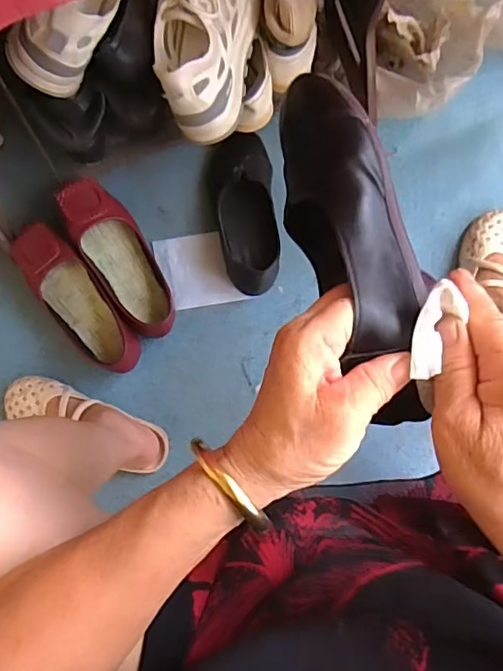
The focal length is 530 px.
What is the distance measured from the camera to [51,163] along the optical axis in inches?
27.28

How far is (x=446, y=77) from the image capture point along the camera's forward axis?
2.449ft

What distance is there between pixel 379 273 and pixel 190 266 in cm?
50.0

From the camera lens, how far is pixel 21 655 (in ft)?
0.81

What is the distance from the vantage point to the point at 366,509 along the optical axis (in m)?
0.55

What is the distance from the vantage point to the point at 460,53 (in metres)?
0.73

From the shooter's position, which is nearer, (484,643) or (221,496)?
(221,496)

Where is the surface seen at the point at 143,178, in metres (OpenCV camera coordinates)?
(-0.156, -0.227, 0.765)

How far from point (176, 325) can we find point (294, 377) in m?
0.51

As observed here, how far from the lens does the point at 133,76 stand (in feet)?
2.15

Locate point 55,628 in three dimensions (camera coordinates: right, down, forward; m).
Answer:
(-0.095, 0.142, 0.253)

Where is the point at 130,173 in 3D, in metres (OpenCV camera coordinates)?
(-0.174, -0.230, 0.754)

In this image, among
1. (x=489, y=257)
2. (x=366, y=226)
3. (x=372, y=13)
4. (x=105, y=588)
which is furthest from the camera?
(x=489, y=257)

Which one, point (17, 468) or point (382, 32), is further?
point (382, 32)

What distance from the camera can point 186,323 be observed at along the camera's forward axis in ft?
2.47

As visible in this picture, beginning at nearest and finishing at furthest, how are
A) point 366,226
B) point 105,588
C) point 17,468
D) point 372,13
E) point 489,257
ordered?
point 105,588 → point 366,226 → point 17,468 → point 372,13 → point 489,257

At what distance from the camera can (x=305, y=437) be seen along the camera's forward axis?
0.26m

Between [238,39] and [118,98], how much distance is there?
6.49 inches

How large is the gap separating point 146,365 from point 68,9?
432 millimetres

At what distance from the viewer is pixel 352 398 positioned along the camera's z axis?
259mm

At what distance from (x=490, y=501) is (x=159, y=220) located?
0.64 meters

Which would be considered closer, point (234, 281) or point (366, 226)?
point (366, 226)

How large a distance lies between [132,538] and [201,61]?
53.5 cm
